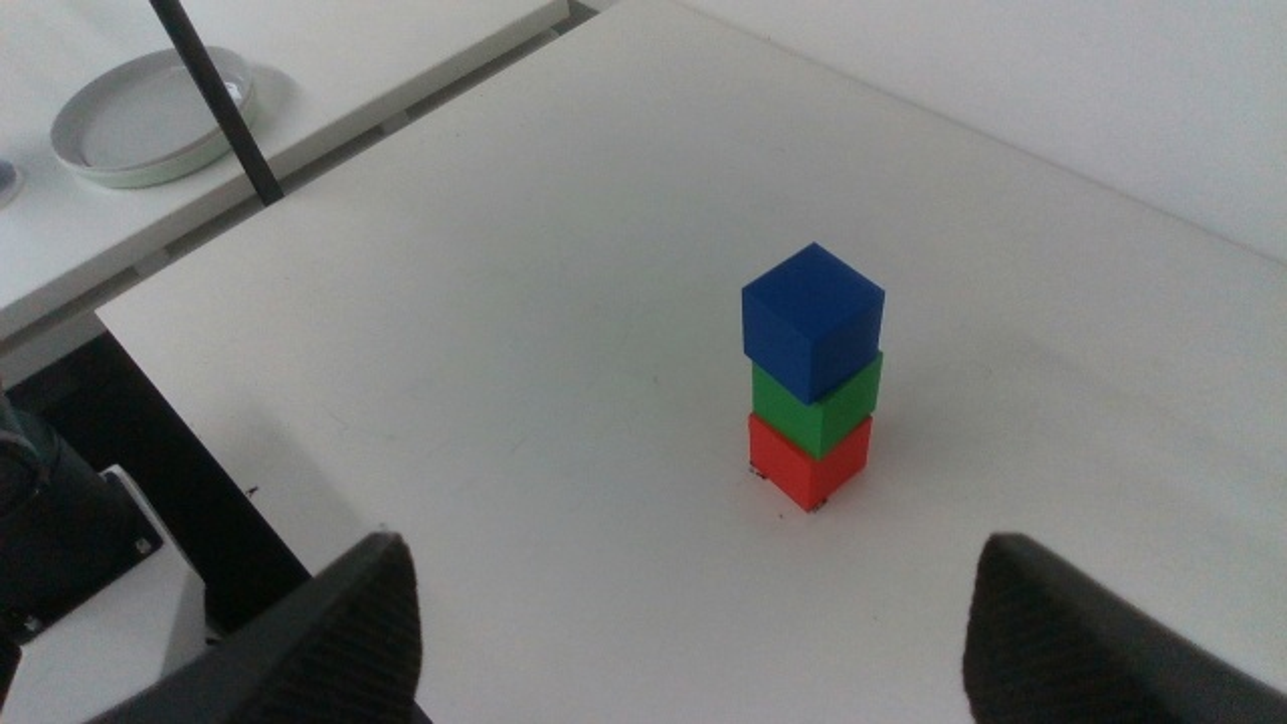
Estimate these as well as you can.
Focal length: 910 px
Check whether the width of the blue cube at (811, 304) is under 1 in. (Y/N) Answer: N
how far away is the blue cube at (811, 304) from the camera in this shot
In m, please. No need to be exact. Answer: ~0.43 m
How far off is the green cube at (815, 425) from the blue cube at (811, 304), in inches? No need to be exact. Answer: ~3 in
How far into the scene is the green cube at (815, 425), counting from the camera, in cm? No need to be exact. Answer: ~47 cm
